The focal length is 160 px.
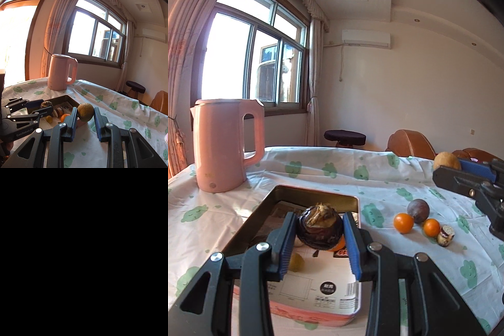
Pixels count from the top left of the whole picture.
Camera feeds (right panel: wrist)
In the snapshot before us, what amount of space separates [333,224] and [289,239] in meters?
0.034

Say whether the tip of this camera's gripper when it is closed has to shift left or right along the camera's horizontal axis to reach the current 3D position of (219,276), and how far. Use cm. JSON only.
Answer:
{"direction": "left", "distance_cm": 3.7}

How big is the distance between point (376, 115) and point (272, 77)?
1637mm

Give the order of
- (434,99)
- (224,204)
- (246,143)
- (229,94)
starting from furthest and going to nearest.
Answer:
(434,99) → (246,143) → (229,94) → (224,204)

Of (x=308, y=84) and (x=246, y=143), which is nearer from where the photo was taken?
(x=246, y=143)

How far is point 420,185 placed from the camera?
44.3 cm

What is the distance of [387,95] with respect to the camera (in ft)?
7.355

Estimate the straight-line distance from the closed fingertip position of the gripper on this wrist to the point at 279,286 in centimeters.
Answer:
10.6

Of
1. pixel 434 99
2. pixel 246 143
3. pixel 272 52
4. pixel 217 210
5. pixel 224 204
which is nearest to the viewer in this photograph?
pixel 217 210

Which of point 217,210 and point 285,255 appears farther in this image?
point 217,210

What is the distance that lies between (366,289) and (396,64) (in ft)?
9.139

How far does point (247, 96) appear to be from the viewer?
116.4 cm

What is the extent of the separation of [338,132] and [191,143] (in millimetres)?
1908

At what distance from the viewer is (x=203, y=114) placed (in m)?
0.227

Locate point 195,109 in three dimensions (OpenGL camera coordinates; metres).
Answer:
(-0.296, 0.134, -0.222)

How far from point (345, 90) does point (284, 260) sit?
2650mm

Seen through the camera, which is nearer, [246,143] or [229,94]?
[229,94]

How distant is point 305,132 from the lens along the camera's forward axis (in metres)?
2.367

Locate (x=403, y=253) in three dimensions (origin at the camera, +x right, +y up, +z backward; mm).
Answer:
(108, -130, -203)

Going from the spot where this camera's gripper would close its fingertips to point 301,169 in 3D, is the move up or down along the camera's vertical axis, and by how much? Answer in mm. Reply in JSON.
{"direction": "up", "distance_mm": 39}

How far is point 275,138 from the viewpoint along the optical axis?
1.663m

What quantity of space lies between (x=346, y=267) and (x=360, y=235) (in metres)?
0.124

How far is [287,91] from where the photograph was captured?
186.1 centimetres

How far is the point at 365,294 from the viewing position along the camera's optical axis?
13.9cm

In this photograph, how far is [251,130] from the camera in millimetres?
1271

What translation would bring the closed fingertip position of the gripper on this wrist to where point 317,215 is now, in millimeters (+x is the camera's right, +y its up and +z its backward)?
(1, 8, 19)

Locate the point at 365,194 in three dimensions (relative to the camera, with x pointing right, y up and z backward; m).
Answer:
(0.070, -0.061, -0.362)
